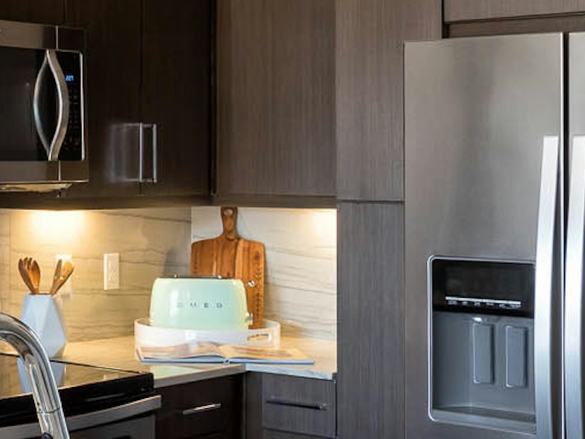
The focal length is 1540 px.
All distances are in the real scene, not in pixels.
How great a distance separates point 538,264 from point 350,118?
61 cm

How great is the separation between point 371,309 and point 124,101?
0.81 m

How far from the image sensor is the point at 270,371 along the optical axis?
367cm

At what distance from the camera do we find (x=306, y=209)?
13.2 ft

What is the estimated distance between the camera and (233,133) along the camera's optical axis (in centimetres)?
400

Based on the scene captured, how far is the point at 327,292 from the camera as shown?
166 inches

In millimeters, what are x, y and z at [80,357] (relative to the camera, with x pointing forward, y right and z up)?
(3848, -535, -348)

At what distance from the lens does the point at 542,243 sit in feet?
9.96

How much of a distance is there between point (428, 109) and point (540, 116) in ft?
0.78

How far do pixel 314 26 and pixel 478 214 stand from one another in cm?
90

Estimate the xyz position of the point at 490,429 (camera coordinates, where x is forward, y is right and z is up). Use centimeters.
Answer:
(315, 38, -42)

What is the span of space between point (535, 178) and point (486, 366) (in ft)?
1.28

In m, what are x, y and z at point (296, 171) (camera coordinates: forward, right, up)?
(3.90, 0.00, 0.12)

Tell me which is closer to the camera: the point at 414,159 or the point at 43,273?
the point at 414,159

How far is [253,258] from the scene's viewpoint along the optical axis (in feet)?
14.1

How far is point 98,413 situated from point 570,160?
105 cm

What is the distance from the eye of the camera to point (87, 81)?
3.63 m

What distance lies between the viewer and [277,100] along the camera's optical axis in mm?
3929

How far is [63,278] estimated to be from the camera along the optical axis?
3980mm
